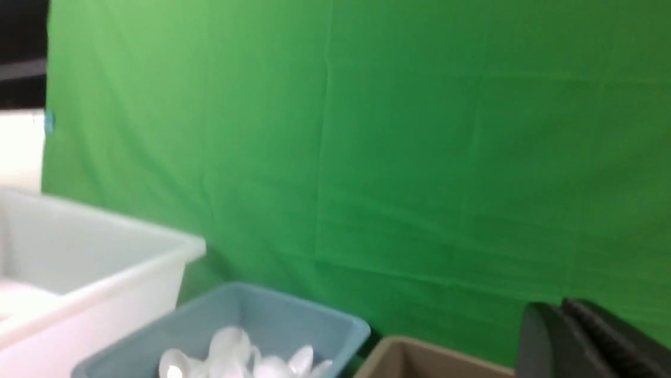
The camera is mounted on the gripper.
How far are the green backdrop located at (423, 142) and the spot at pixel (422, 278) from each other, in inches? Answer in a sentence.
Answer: The direct distance between the green backdrop located at (423, 142) and the spot at pixel (422, 278) works out to 6.6in.
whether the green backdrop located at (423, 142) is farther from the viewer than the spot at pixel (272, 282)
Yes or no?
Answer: No
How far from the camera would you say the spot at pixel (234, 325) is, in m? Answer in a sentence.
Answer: The distance from the camera to the spot at pixel (234, 325) is 0.757m.
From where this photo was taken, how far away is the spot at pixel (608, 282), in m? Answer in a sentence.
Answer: The spot at pixel (608, 282) lies at roughly 0.588m from the camera.
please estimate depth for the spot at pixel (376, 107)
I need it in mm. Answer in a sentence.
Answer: The range from the camera to the spot at pixel (376, 107) is 663mm.
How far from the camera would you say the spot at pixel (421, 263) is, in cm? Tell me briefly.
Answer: The spot at pixel (421, 263) sits 66.7cm from the camera.
